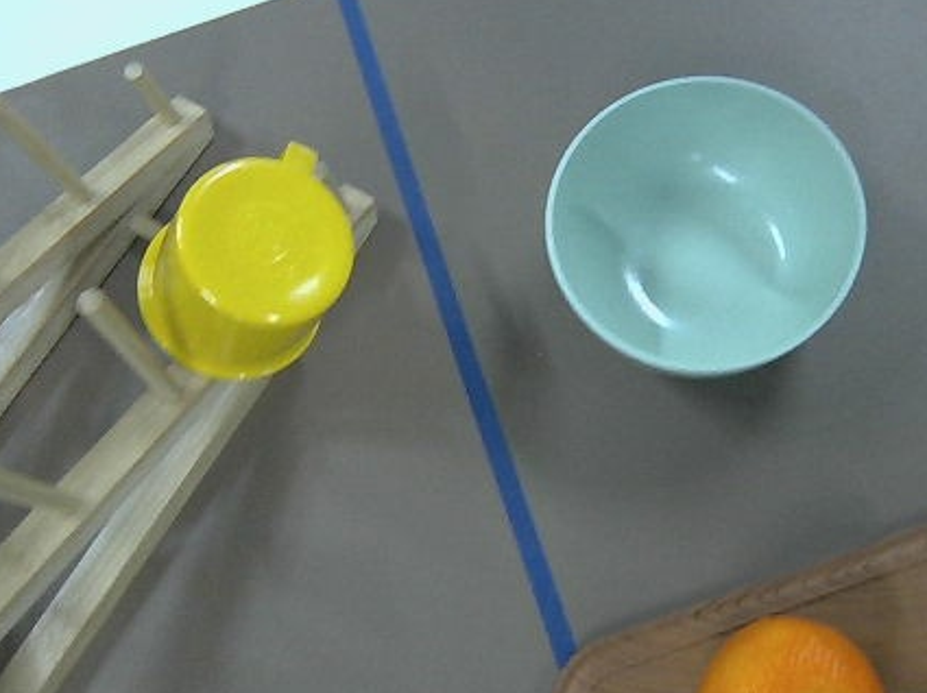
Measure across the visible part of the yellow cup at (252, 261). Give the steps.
Physical span ≈ 6.3 cm
Edge pixels: (179, 207), (323, 313)
Span in pixels = √((323 − 179)² + (313 − 207)²) = 179 px
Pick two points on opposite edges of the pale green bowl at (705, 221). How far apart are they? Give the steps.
Physical span ≈ 13.5 cm
Edge pixels: (565, 295), (848, 154)
Span in pixels = √((848 − 565)² + (295 − 154)²) = 316 px
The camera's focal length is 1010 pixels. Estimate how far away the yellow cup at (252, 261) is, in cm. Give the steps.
Depth = focal length × physical span / span in pixels = 1010 × 6.3 / 179 = 35.5 cm
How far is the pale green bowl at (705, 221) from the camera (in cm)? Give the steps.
Depth = focal length × physical span / span in pixels = 1010 × 13.5 / 316 = 43.1 cm
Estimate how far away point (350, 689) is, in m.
0.43
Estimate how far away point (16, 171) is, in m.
0.52
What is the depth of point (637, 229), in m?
0.48
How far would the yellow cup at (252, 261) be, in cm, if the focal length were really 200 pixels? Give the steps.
Depth = focal length × physical span / span in pixels = 200 × 6.3 / 179 = 7.0 cm
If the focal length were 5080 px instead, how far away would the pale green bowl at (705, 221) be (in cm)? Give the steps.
Depth = focal length × physical span / span in pixels = 5080 × 13.5 / 316 = 217.0 cm
